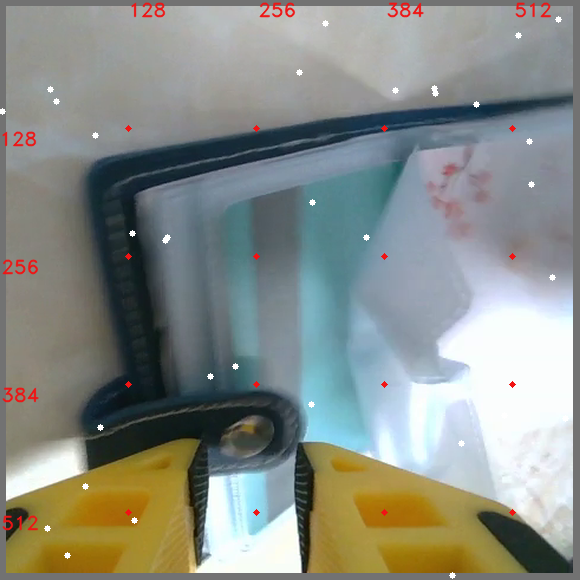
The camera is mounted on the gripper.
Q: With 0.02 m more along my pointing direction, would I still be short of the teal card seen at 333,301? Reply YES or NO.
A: YES
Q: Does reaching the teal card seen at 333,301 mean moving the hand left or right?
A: right
